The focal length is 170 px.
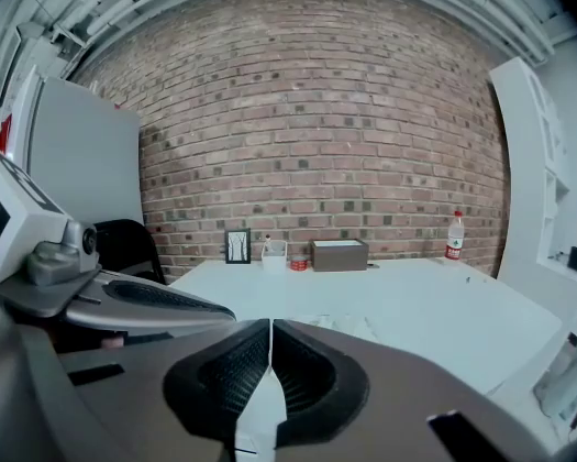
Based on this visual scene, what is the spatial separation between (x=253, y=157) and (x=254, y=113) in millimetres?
192

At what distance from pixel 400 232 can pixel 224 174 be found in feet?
2.624

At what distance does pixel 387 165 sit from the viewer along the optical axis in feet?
2.049

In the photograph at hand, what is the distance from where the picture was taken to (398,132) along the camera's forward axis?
0.597 metres

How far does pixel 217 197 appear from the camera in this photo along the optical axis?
0.673m

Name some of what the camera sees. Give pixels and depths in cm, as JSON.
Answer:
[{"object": "pack", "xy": [348, 322], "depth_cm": 23.9}]

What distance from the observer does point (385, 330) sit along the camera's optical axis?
285 millimetres

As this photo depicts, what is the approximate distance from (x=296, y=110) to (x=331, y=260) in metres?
0.603

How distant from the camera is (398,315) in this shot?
326 mm

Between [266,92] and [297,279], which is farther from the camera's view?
[266,92]

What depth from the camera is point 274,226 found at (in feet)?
2.253

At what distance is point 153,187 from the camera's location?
0.671 meters

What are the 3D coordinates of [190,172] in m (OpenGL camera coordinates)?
(-0.433, 0.270, -0.656)

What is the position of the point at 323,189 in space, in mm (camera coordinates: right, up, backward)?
(141, 165, -654)

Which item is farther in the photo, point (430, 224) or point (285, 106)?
point (430, 224)

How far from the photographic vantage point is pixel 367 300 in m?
0.394

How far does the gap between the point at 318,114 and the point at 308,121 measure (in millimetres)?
51
